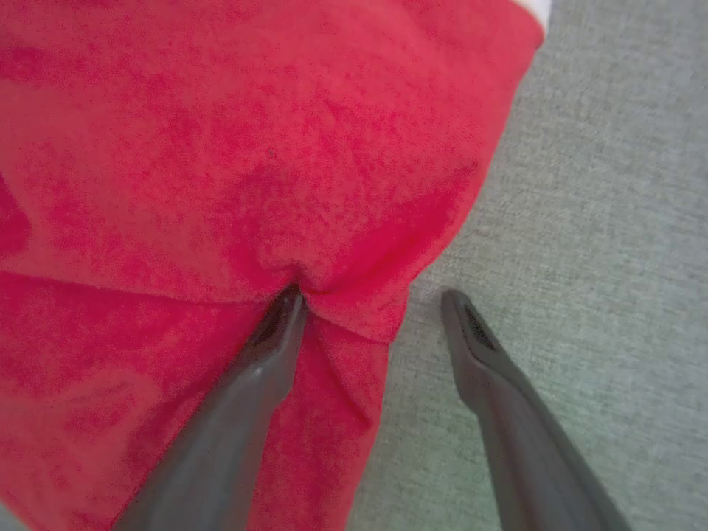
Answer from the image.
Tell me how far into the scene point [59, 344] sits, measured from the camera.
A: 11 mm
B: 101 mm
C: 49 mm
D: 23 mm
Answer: B
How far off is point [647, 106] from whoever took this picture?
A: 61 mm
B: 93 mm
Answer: B
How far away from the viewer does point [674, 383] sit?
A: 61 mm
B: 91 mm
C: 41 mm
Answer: B
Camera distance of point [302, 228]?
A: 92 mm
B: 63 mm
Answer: A
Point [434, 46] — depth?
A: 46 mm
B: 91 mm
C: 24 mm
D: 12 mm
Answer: B
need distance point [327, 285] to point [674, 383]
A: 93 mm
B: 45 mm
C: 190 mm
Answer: A
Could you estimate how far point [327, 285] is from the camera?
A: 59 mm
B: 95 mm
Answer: B
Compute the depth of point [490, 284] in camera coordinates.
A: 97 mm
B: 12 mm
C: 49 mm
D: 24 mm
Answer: A
